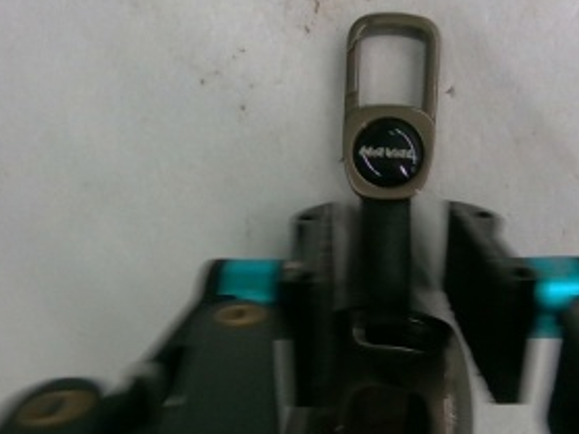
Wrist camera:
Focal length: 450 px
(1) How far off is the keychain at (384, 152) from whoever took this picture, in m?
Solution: 0.089 m
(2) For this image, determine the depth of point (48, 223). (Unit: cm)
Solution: 12.0 cm
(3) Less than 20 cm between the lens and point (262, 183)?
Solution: yes
